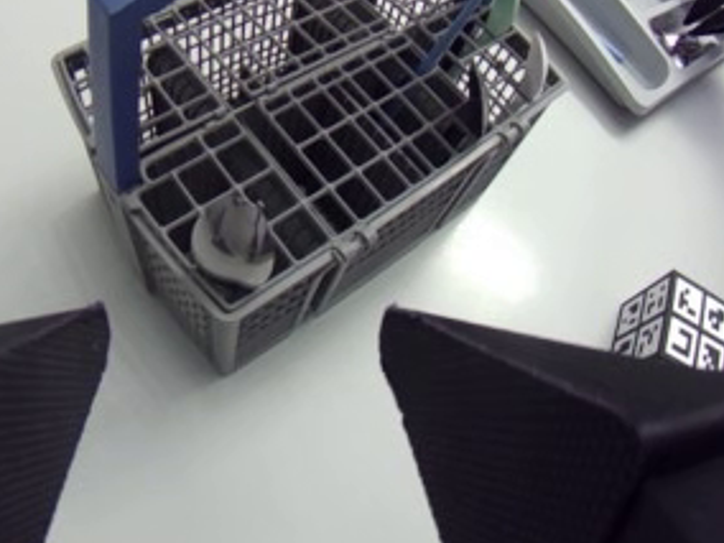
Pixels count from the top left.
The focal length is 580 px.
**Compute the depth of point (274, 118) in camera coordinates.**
22.8 centimetres

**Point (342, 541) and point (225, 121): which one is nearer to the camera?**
Point (225, 121)

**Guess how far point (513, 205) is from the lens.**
39.1 centimetres

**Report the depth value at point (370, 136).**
25.0 centimetres

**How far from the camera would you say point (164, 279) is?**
25.1 centimetres

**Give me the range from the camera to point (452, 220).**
37.3 centimetres

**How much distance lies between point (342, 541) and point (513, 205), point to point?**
24.1 centimetres

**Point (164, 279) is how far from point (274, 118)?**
8.9 centimetres

